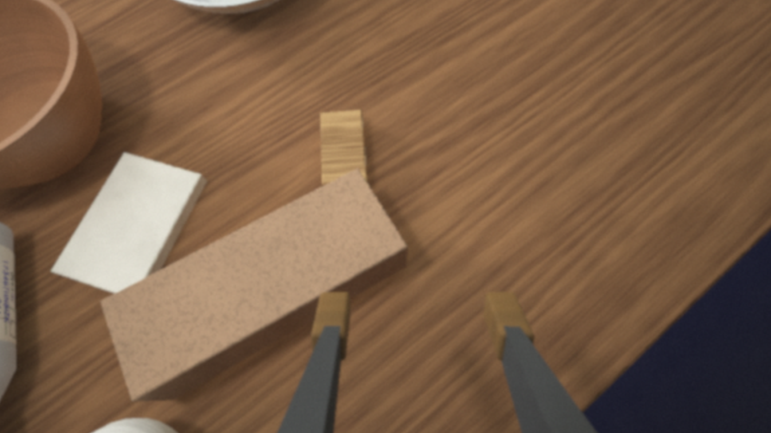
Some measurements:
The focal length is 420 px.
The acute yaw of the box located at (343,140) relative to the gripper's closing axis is 85°.
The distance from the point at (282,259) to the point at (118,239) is 118 mm.
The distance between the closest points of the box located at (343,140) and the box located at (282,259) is 4 mm.
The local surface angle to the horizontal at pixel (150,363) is 0°.
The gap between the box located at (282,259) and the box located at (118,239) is 6 mm.
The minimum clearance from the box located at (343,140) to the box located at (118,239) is 80 mm.
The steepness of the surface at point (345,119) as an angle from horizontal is 0°.
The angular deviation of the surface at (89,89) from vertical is 16°.
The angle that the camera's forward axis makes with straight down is 23°.
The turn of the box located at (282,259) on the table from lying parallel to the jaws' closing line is 30°.
